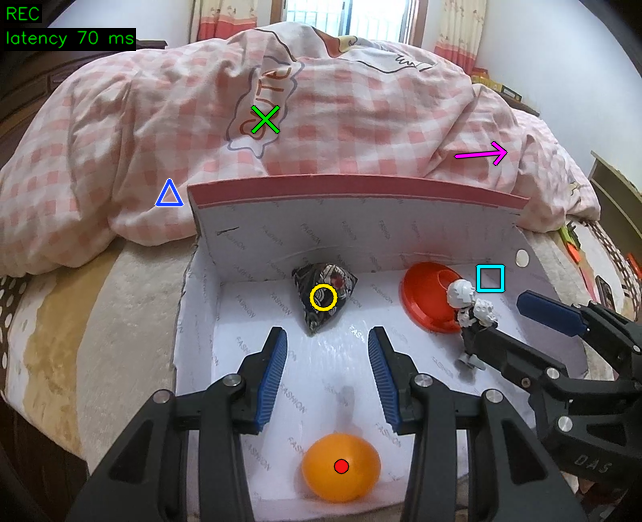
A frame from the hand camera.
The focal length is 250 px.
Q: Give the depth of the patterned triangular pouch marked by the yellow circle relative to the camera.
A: About 15.7 cm.
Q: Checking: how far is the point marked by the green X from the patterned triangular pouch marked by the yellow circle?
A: About 19.2 cm.
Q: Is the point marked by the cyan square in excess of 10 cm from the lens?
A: Yes.
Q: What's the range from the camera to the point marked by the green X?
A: About 21.5 cm.
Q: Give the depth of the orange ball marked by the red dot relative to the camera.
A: About 8.5 cm.
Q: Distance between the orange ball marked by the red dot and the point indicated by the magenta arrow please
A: About 36.2 cm.
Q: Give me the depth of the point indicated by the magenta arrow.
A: About 23.1 cm.
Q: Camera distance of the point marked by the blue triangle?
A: About 19.0 cm.
